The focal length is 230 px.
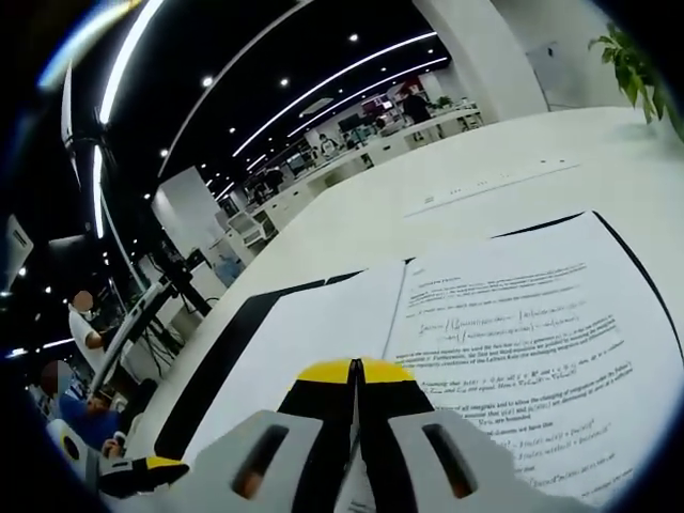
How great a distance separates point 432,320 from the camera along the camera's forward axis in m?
0.134

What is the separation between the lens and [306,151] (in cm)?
508.3

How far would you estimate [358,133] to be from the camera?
4.714 metres

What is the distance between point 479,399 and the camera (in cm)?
7.7

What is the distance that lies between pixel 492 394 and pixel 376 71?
678.3cm

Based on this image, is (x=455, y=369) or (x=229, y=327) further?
(x=229, y=327)

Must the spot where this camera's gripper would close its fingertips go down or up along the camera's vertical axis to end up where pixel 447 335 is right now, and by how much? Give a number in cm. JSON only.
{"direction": "up", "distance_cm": 2.0}

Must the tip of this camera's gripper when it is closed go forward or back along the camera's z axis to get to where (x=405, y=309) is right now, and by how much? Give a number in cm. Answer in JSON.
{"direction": "forward", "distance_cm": 2.9}

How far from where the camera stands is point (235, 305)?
376mm

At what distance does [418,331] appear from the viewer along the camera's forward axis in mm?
132

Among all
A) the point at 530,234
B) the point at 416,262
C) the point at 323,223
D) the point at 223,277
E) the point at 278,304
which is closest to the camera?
the point at 530,234

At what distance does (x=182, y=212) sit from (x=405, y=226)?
4724 mm

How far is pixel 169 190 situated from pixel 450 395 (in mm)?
5048

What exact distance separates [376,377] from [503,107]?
8.745ft

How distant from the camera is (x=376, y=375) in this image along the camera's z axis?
8.7cm

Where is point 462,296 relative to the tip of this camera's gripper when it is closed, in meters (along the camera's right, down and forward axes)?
(0.069, -0.039, 0.009)

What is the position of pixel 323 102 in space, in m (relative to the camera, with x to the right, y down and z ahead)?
(-0.717, -4.186, 4.793)

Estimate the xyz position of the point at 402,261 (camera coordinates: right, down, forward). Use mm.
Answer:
(49, -1, 211)

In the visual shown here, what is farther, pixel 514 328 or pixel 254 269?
pixel 254 269

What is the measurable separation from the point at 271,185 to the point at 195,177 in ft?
6.023

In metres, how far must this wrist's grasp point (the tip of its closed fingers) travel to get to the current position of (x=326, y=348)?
0.046

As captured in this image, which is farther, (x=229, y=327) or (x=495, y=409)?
(x=229, y=327)

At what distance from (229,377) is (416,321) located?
0.669 feet

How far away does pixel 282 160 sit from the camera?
511.6cm

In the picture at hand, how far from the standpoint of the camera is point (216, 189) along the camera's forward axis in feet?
15.379

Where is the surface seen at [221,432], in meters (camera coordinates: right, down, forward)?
(-0.113, 0.150, 0.131)

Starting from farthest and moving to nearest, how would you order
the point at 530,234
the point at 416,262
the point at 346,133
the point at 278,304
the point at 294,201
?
the point at 346,133, the point at 294,201, the point at 278,304, the point at 416,262, the point at 530,234
